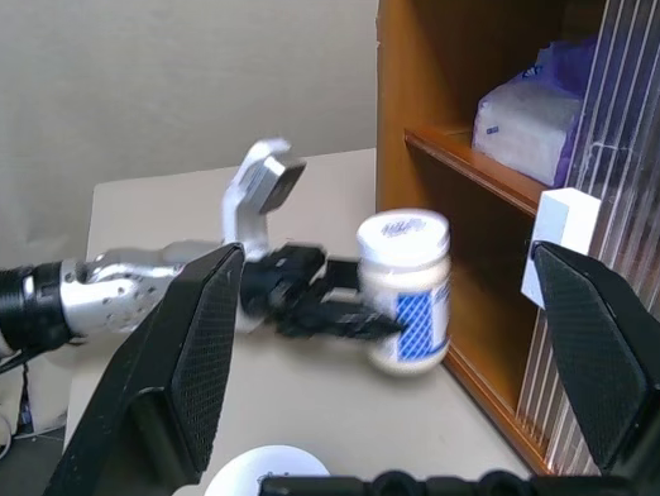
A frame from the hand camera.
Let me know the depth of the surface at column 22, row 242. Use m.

1.060 m

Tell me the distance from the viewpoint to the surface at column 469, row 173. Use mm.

314 mm

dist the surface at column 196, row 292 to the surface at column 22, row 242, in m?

1.157 m

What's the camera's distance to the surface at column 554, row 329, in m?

0.098 m

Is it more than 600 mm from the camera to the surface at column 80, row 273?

no

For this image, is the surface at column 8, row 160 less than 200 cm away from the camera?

yes

